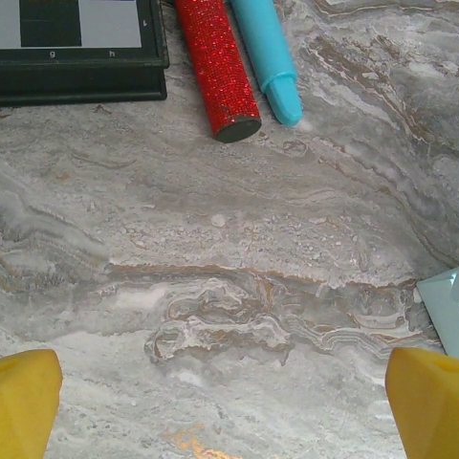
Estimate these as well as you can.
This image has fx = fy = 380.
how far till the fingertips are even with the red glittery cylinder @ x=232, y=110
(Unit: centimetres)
21.8 cm
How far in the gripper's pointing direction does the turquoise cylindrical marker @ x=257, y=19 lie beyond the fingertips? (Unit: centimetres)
28.4 cm
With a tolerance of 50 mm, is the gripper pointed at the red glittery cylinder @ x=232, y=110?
yes
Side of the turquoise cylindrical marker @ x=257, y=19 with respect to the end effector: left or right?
right
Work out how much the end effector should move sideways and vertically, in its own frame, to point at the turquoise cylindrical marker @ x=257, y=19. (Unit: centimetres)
right 2.9 cm, then up 9.6 cm
